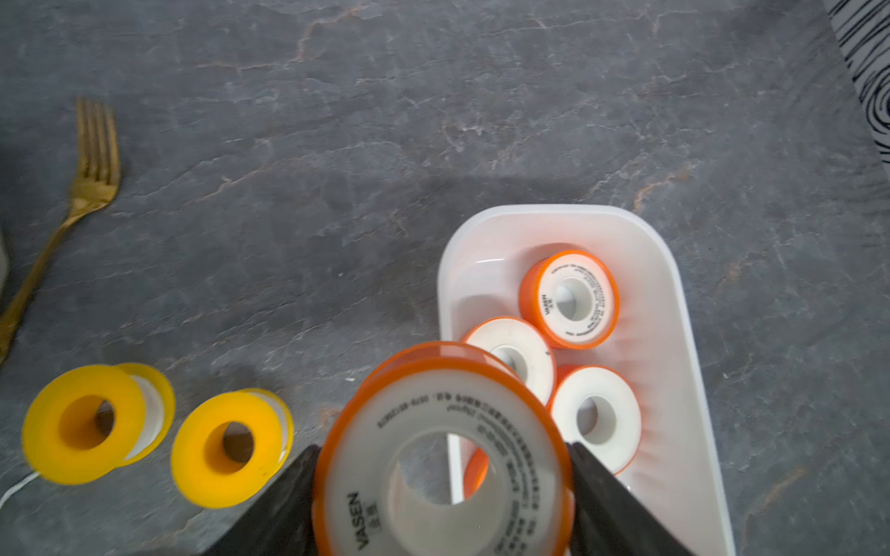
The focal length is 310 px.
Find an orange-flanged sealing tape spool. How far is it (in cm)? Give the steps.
Location: (443, 387)
Opposite edges: (322, 448), (566, 448)
Size in the image = 566 - 322 = 244 px
Physical size ≈ 6.3 cm
Depth = focal length * physical size / size in the image = 310 * 6.3 / 244 = 8.0 cm
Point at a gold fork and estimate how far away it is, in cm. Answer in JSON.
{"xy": [97, 180], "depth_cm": 21.4}
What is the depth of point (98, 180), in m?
0.214
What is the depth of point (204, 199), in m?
0.227
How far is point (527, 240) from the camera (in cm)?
23.0
